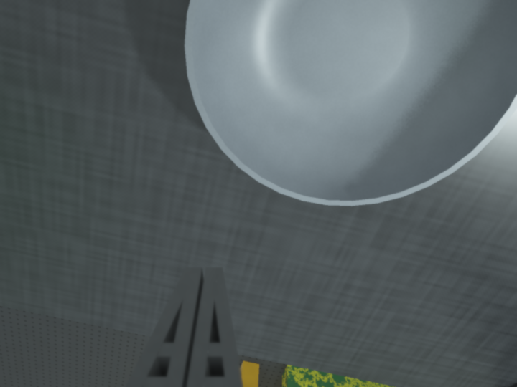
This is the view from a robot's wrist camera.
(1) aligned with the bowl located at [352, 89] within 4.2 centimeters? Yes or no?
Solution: No
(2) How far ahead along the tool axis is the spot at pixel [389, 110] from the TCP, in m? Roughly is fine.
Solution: 0.13 meters.
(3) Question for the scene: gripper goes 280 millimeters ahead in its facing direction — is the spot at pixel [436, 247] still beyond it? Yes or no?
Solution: No
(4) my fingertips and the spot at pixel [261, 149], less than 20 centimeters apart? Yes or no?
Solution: Yes
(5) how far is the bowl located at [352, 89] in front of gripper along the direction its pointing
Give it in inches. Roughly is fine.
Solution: Approximately 5 inches.
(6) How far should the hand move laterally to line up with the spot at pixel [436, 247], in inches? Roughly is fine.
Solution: 5 inches to the right or so.
